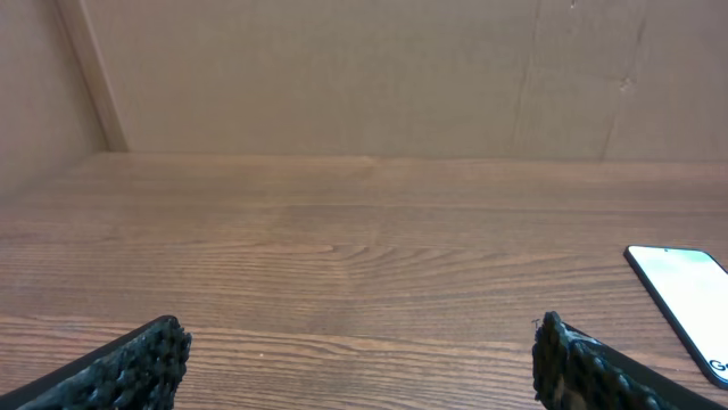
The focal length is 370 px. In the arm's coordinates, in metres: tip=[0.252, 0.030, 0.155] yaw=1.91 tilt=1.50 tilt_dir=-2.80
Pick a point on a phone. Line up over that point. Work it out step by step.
Phone: at (684, 278)
Spot straight below the gripper: below the picture
Offset right in the picture ≈ 0.296 m
Offset up in the picture ≈ 0.195 m
Picture right, in the arm's axes = (cos(yaw), sin(yaw)) = (cos(1.91), sin(1.91)) = (-0.333, 0.943)
Picture up, in the arm's axes = (-sin(yaw), cos(yaw)) = (-0.943, -0.333)
Move = offset right × picture right + offset up × picture up = 0.296 × (-0.333, 0.943) + 0.195 × (-0.943, -0.333) = (-0.282, 0.214) m
Target = tip + move = (0.252, 0.030) + (-0.282, 0.214) = (-0.030, 0.244) m
Distance to move = √((-0.282)² + 0.214²) = 0.354 m
Lined up before moving (within 0.02 m)? 0.354 ≥ 0.02, so no
